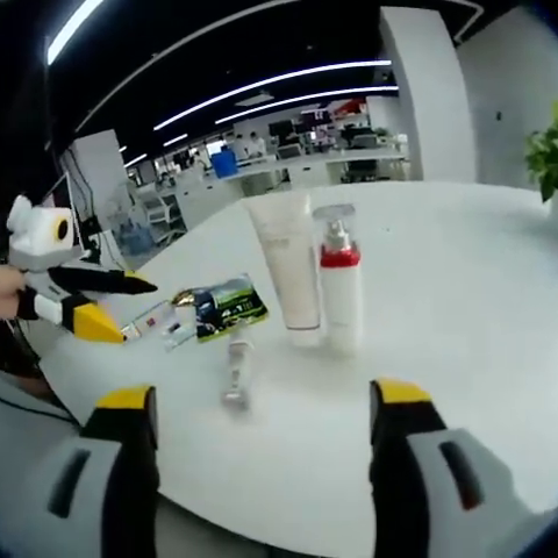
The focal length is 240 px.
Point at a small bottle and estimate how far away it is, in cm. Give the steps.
Position in the image: (341, 281)
Edge pixels: (321, 282), (361, 280)
Size in the image = sqrt((361 - 321)^2 + (282 - 280)^2) = 40 px
Real size: about 3.8 cm
Depth = focal length * real size / size in the image = 240 * 3.8 / 40 = 22.8 cm
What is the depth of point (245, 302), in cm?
40.4
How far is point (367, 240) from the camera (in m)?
0.49
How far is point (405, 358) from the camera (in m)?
0.23
